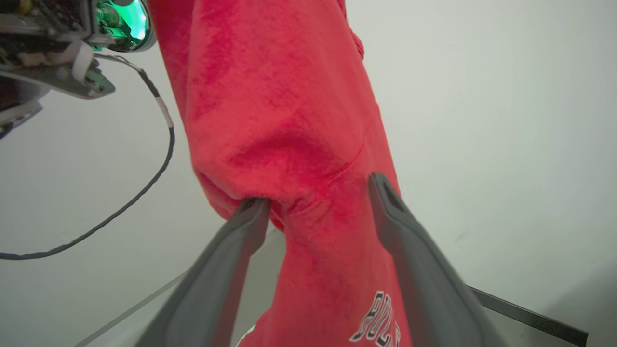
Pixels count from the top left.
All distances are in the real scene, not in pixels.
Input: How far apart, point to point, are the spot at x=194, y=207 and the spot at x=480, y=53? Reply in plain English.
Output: 728 millimeters
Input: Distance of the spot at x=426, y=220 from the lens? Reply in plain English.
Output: 588 millimeters, roughly.
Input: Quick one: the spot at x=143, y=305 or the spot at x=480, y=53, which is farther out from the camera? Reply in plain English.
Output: It's the spot at x=143, y=305.
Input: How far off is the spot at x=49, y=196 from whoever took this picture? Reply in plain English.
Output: Around 533 millimeters.
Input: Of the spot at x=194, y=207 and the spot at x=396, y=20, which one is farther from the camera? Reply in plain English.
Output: My answer is the spot at x=194, y=207.
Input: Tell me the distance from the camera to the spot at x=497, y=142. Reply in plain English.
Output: I'd say 434 millimeters.
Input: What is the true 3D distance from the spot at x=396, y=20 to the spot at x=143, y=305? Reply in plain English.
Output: Straight line: 901 millimeters.
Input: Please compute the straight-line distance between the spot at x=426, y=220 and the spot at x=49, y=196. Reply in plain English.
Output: Just about 907 millimeters.
